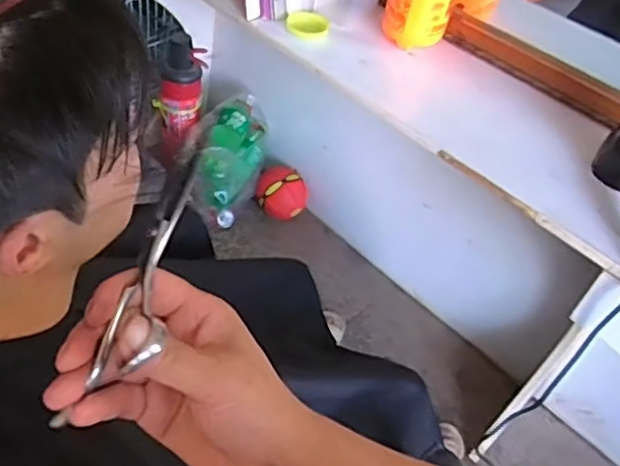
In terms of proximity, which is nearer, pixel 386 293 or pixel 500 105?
pixel 500 105

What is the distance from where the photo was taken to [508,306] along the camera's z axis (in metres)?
1.582

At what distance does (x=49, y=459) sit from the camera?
0.433 metres

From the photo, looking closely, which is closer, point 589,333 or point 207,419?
point 207,419

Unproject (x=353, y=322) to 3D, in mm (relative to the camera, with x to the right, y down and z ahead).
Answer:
(109, 230, 1703)

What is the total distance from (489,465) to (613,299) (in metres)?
0.654

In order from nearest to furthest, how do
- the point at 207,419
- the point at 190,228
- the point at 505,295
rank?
the point at 207,419 → the point at 190,228 → the point at 505,295

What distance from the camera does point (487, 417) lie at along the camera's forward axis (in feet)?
5.251

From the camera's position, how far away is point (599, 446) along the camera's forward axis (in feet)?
5.169

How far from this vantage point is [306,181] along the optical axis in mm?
1993

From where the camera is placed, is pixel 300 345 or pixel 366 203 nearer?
pixel 300 345

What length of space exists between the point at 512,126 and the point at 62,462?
0.973 meters

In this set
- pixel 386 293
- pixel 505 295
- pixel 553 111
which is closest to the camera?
pixel 553 111

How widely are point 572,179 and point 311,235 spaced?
36.14 inches

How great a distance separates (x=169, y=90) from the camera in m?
1.787

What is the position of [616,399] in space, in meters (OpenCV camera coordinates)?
(0.663, 0.354, 1.492)

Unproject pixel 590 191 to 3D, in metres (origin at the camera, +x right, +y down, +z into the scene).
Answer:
(0.461, -0.073, 1.085)

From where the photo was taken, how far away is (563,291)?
1.430 metres

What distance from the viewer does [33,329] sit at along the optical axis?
43.2 centimetres

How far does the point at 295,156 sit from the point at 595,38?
894mm

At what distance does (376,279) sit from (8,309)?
4.783 feet

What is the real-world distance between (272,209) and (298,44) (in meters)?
0.672

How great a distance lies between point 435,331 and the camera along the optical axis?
5.735 ft
